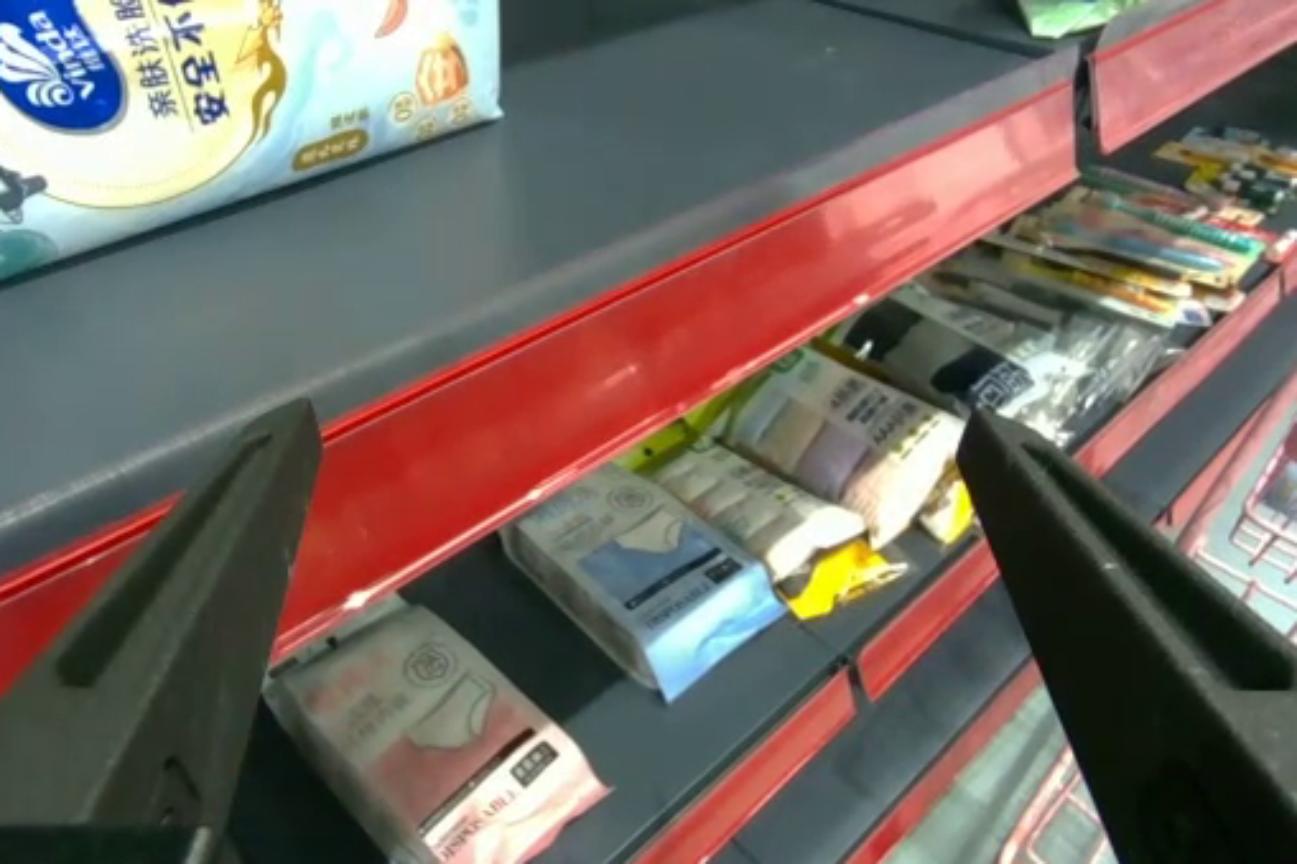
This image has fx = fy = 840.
* **camera-to-shelved pack seen at (462, 778) distance (cm):** 51
* **width of the shelved pack seen at (462, 778) in scene (cm):** 12
* **the shelved pack seen at (462, 778) long side (cm):** 19
